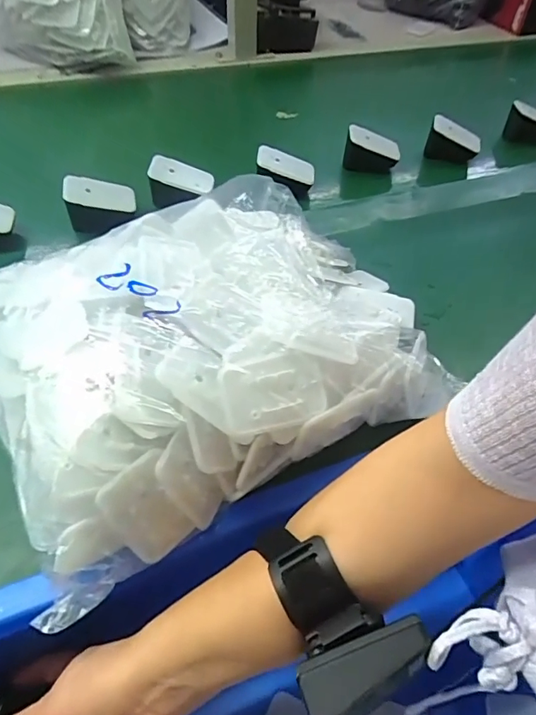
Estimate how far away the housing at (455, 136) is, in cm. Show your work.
Endpoints: (428, 134), (480, 150)
True size ≈ 7.2 cm
Size in pixels = sqrt((480 - 428)^2 + (150 - 134)^2) = 54 px
Focal length ≈ 480 px
Depth = focal length * true size / size in pixels = 480 * 7.2 / 54 = 64.0 cm
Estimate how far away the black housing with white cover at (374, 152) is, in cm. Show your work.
Endpoints: (343, 154), (400, 154)
True size ≈ 7.3 cm
Size in pixels = 400 - 343 = 57 px
Depth = focal length * true size / size in pixels = 480 * 7.3 / 57 = 61.5 cm
